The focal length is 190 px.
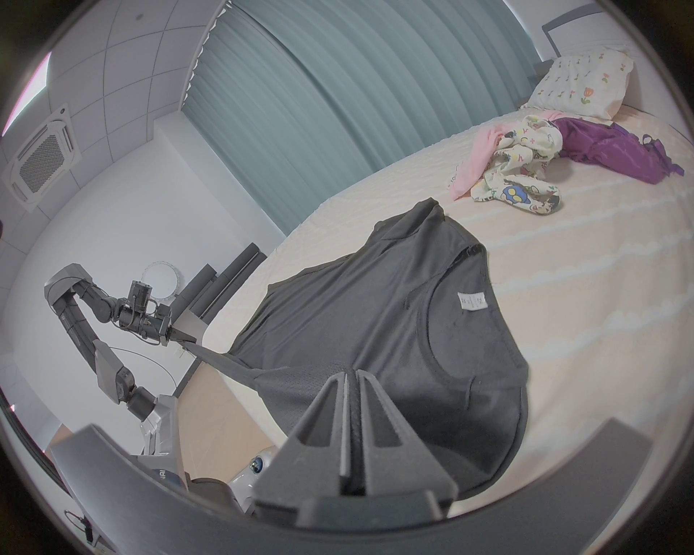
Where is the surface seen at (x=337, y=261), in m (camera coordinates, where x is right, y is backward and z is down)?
(-0.021, -0.442, -0.039)

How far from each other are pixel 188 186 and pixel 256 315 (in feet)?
8.387

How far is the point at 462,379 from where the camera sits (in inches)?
4.92

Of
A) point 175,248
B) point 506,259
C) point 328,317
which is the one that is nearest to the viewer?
point 506,259

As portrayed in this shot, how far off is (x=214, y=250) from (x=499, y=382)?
274.6cm

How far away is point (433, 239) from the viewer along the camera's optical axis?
27.9 centimetres

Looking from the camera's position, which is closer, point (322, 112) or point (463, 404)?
point (463, 404)

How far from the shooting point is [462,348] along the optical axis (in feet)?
0.491

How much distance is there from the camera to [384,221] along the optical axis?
417mm

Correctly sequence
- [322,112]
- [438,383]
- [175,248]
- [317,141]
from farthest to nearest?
[175,248] > [317,141] > [322,112] > [438,383]

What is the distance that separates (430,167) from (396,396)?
0.741 m

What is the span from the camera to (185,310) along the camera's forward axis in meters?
1.918

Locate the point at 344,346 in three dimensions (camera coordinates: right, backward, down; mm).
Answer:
(-2, -237, 90)

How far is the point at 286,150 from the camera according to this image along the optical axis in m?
1.688

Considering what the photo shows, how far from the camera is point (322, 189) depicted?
1918mm

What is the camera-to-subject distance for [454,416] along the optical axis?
10.7 centimetres

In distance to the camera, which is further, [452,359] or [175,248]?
[175,248]

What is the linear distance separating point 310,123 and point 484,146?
1737 millimetres

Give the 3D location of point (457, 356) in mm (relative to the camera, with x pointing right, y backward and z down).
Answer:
(100, -147, 71)

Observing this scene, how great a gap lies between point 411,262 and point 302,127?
1888 mm

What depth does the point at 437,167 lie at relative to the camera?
0.552 m

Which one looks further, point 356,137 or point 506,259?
point 356,137

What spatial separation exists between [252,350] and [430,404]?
0.382 m
